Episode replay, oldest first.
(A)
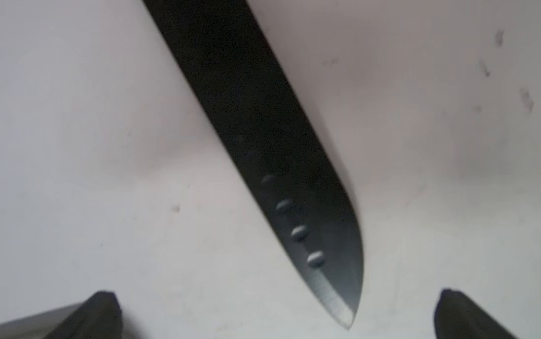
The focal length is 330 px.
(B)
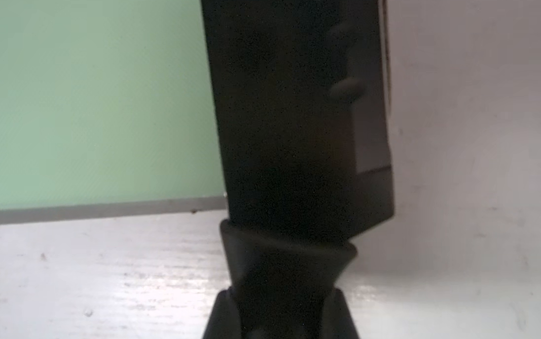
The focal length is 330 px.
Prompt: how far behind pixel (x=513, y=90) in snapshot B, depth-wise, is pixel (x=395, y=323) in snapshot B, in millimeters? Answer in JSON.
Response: {"answer_mm": 21}

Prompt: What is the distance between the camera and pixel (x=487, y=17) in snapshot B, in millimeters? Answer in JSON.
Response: {"answer_mm": 97}

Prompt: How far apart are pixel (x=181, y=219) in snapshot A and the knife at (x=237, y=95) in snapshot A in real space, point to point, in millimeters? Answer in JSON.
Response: {"answer_mm": 60}

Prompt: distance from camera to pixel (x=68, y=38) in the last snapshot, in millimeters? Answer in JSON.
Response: {"answer_mm": 106}

